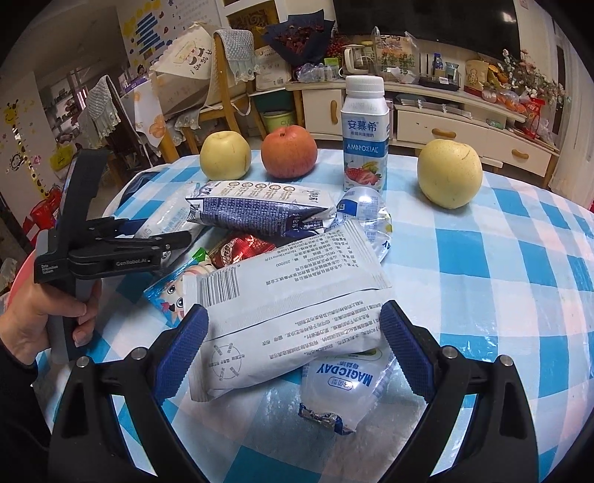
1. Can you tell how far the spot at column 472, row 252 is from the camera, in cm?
17.1 centimetres.
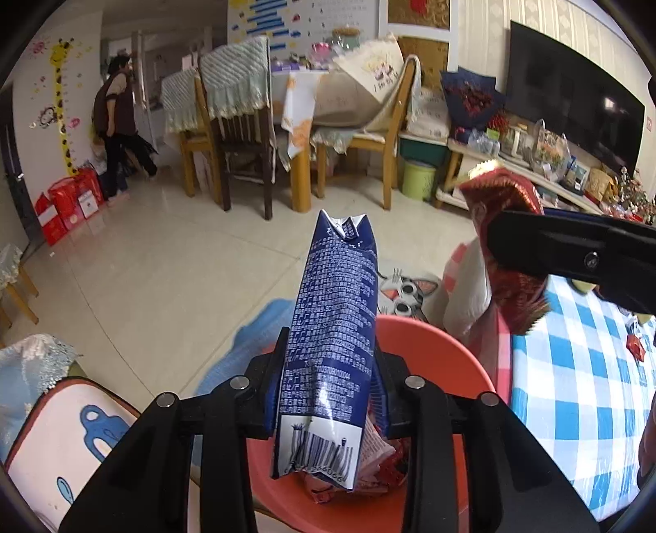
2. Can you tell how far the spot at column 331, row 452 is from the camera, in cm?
5.6 centimetres.
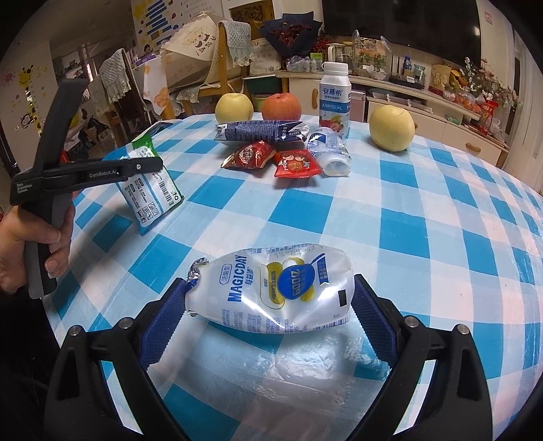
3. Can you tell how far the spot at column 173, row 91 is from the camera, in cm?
127.2 centimetres.
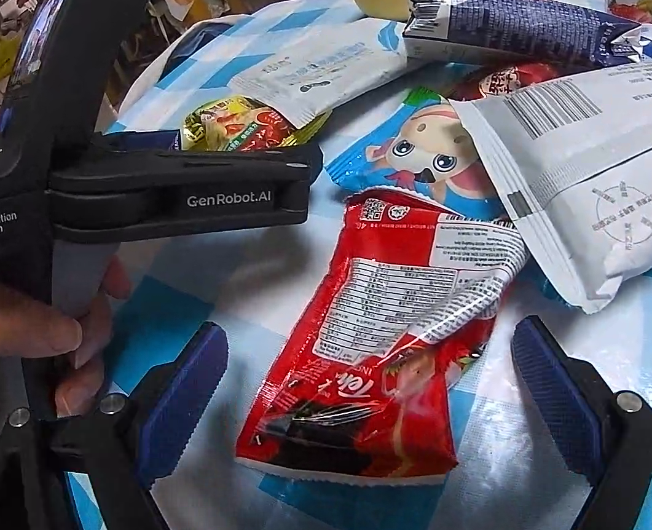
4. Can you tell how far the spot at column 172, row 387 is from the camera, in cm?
8.6 centimetres.
